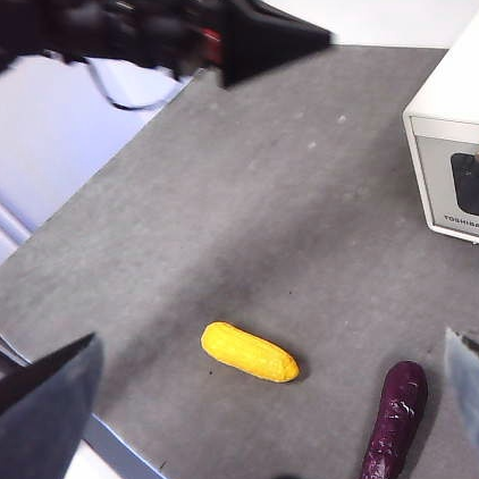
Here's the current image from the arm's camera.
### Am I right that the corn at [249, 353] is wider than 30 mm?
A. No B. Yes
B

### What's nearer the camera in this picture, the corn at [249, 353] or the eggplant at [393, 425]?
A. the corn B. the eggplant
B

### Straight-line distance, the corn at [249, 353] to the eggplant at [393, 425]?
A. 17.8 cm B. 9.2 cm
A

